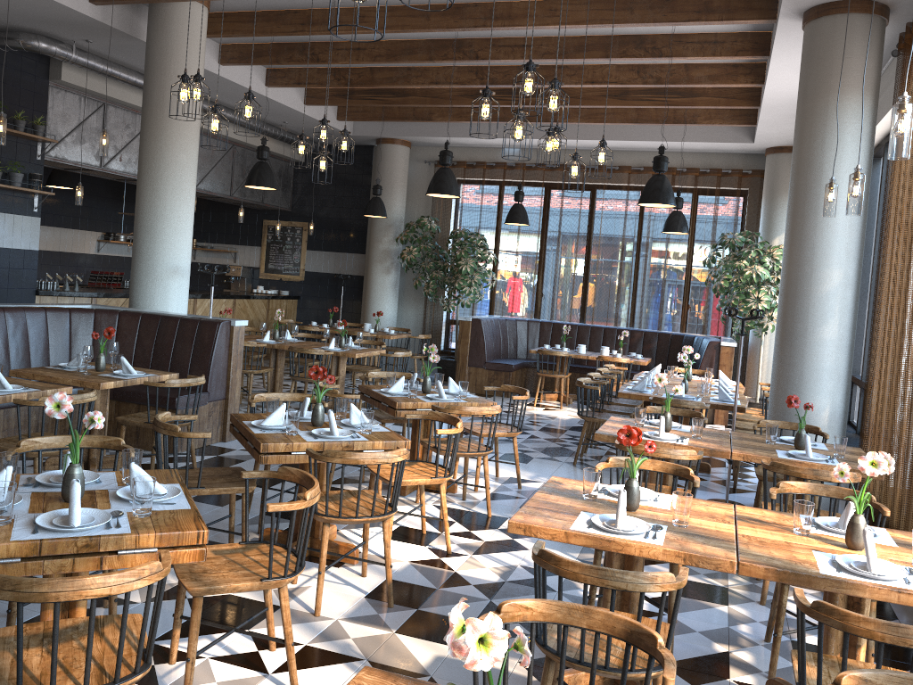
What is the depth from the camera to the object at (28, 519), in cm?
265.8
